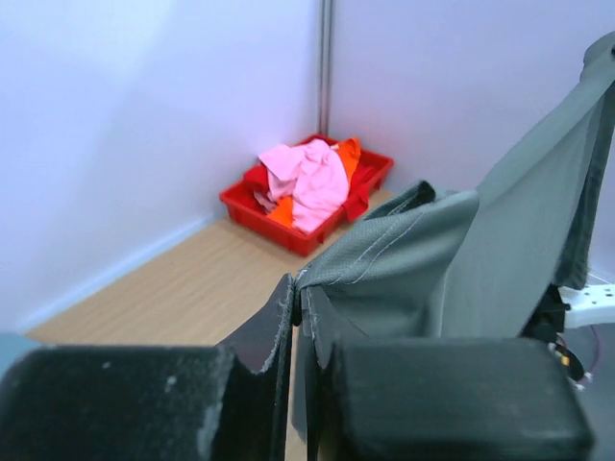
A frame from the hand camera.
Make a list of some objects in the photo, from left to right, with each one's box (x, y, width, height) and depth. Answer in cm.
1. red plastic bin: [219, 134, 175, 122], 93.4 cm
2. pink cloth: [259, 139, 90, 94], 99.7 cm
3. orange cloth: [267, 137, 93, 91], 110.8 cm

